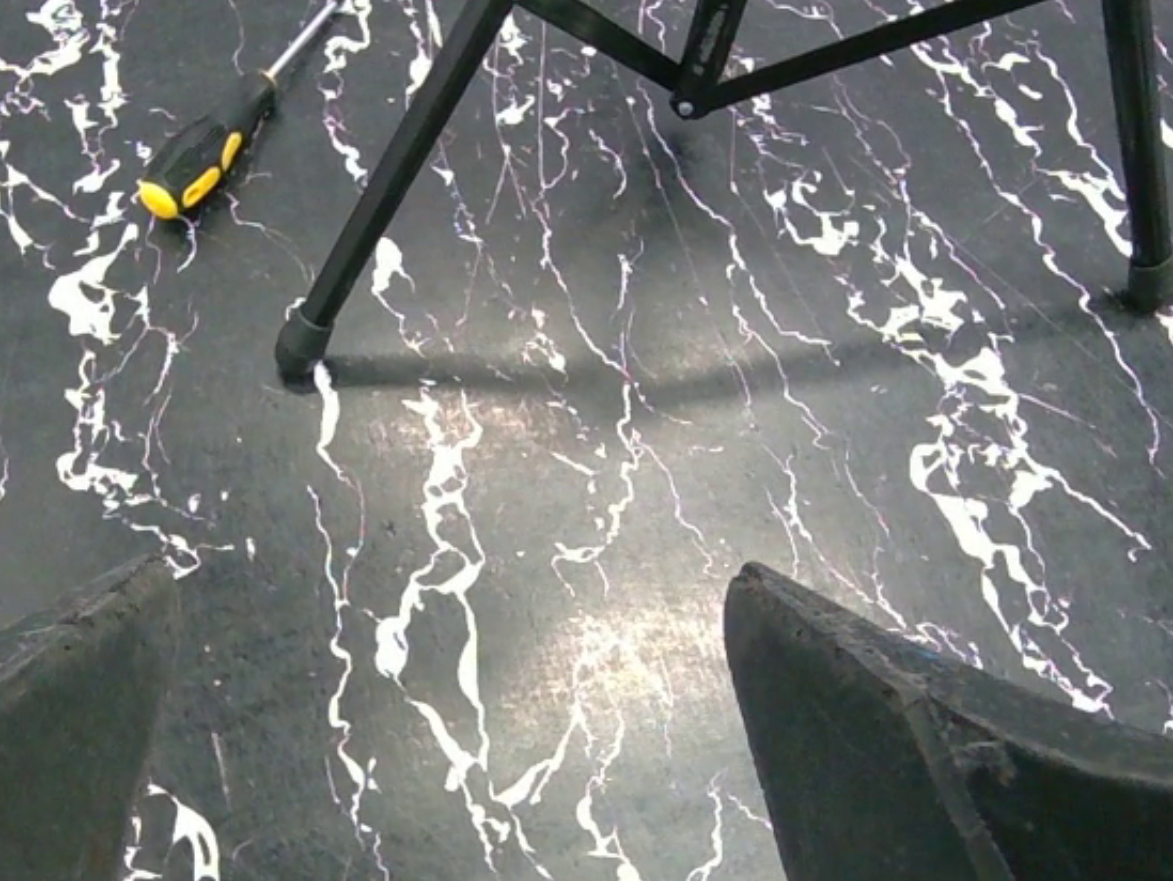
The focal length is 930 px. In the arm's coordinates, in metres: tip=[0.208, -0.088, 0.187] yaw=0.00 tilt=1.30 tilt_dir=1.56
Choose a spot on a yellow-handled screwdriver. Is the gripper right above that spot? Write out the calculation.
Yellow-handled screwdriver: pixel (189, 169)
Where the gripper would land: (444, 737)
Error right in the picture ~ -0.108 m
Error up in the picture ~ 0.223 m
Picture right, in the arm's axes = (cos(yaw), sin(yaw)) = (cos(0.00), sin(0.00)) = (1.000, 0.000)
Picture up, in the arm's axes = (-sin(yaw), cos(yaw)) = (0.000, 1.000)
Move = error right * picture right + error up * picture up = -0.108 * (1.000, 0.000) + 0.223 * (0.000, 1.000) = (-0.108, 0.223) m
Target = tip + move = (0.208, -0.088) + (-0.108, 0.223) = (0.100, 0.135) m
Length of the move = sqrt((-0.108)**2 + 0.223**2) = 0.248 m
Lined up (within 0.02 m)? 0.248 >= 0.02, so no
